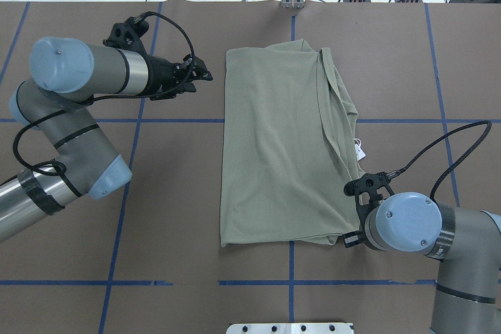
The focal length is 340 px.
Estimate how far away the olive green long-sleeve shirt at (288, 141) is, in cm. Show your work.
Real size ≈ 33.7 cm
Opposite edges: (221, 141), (354, 141)
Apparent size = 354 − 221 = 133 px
Distance from the camera = focal length × real size ÷ apparent size = 340 × 33.7 ÷ 133 = 86.2 cm
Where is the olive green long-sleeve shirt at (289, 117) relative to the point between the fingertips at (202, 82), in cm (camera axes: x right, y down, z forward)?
19.3, 6.3, 11.6
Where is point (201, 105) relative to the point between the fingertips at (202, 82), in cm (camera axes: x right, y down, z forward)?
-4.2, 3.1, 13.5
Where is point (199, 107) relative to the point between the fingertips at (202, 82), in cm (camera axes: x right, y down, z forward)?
-4.5, 3.5, 13.4
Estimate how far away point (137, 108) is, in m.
0.901
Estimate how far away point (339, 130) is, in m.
0.884
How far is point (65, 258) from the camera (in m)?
0.766
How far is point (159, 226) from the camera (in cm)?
79.6
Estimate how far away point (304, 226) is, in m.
0.785
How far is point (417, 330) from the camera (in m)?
0.726
